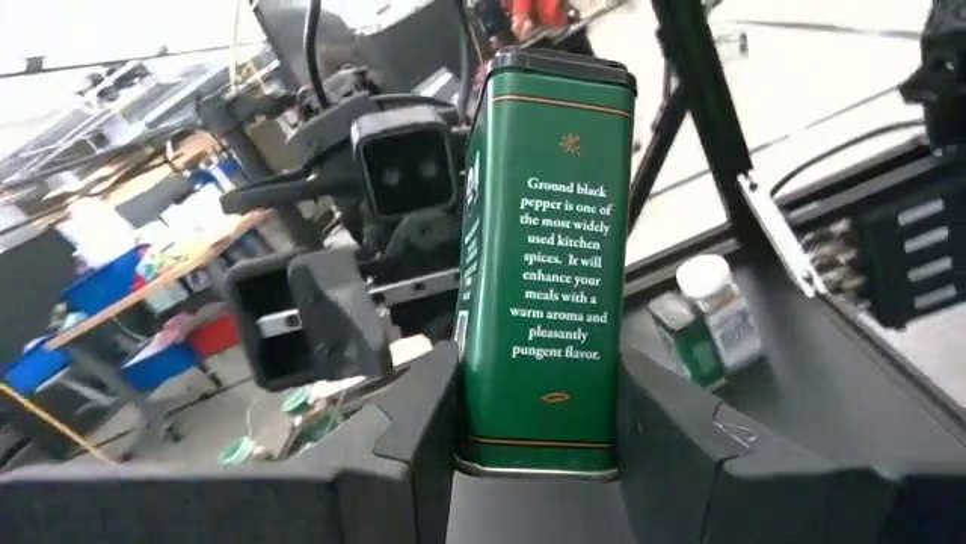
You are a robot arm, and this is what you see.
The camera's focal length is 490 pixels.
With respect to the white-lidded spice jar, the lid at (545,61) is positioned to the left in the frame.
The lid is the target; the vertical direction the white-lidded spice jar needs to travel in the image is up.
The depth of the lid relative to the white-lidded spice jar, from the camera's perspective: closer.
